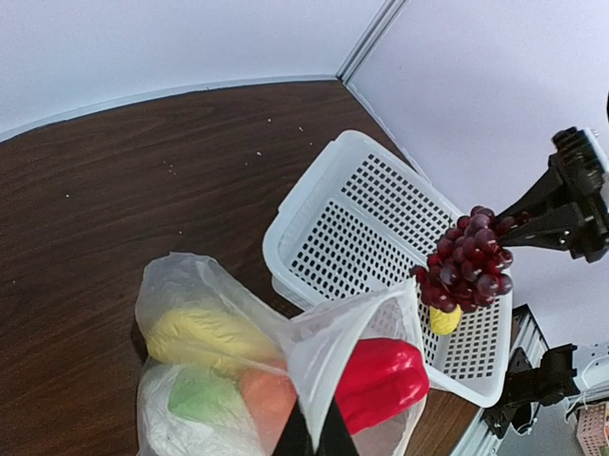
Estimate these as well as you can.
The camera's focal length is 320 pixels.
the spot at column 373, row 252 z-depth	47.2 centimetres.
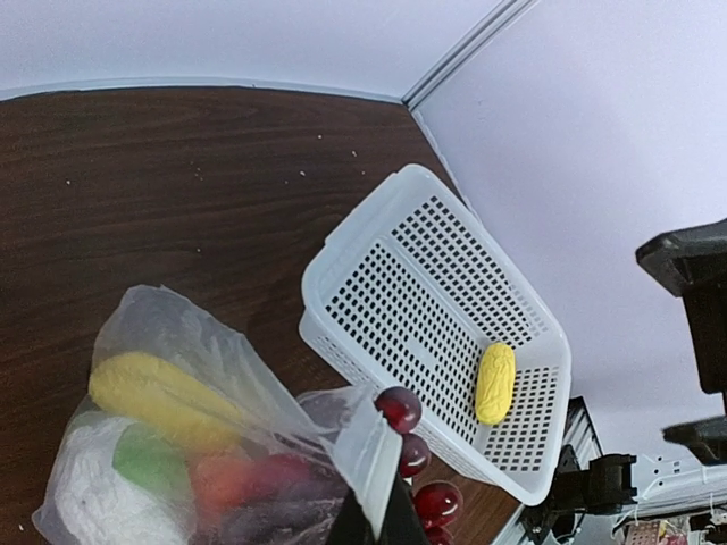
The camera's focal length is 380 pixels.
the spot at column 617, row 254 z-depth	55.6 centimetres.
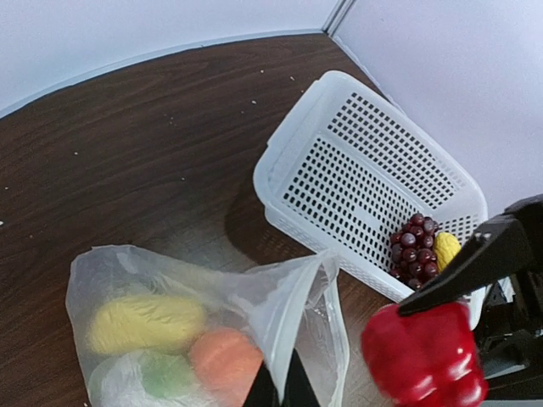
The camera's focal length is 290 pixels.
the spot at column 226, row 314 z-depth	24.7 centimetres.
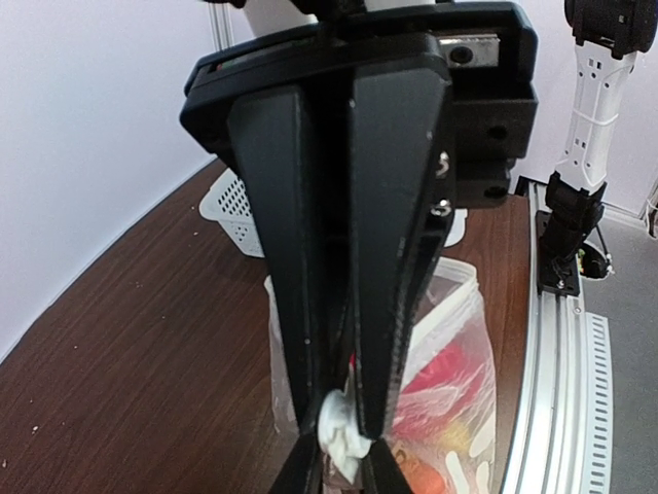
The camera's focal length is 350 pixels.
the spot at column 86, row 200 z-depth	51.4 centimetres.
